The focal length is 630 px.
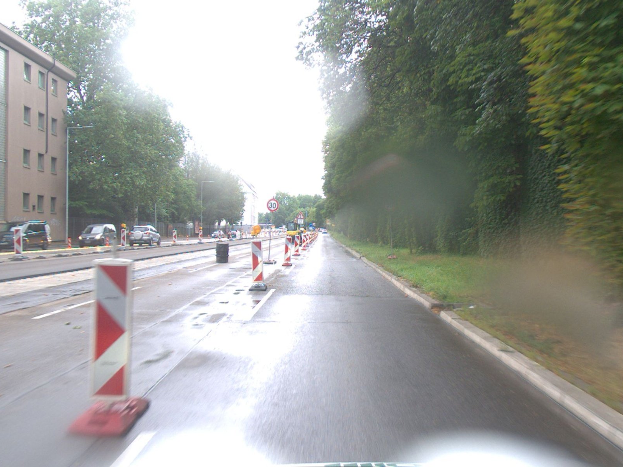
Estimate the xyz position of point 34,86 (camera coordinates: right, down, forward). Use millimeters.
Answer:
(-24932, -12618, 57812)

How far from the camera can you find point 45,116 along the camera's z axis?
6030cm

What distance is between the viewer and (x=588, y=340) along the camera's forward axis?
755 centimetres

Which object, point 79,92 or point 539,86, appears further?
point 79,92

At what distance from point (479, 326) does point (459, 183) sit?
19.4 m

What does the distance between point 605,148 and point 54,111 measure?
62.3 meters

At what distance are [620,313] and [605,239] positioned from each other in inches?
56.6

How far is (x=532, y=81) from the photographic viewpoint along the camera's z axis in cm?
853

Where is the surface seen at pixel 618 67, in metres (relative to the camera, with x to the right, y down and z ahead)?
(3.35, -1.73, 6.69)

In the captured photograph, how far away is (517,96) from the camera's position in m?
18.5

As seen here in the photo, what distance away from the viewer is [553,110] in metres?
7.70

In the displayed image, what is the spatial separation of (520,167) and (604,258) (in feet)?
52.7

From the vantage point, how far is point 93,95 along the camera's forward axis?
233 feet

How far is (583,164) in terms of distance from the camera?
7997 millimetres

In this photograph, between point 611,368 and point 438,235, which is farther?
point 438,235

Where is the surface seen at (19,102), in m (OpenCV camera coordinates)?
(-25.04, -10.74, 55.17)

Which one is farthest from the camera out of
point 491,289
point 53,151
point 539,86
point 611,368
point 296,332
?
point 53,151

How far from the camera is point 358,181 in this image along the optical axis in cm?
6247

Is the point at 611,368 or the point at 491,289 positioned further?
the point at 491,289

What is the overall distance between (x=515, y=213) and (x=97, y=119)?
5239 centimetres

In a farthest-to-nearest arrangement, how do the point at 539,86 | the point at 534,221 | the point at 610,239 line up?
the point at 534,221 > the point at 539,86 > the point at 610,239

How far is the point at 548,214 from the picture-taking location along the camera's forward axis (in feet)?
61.4

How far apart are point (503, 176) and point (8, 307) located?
57.3 feet
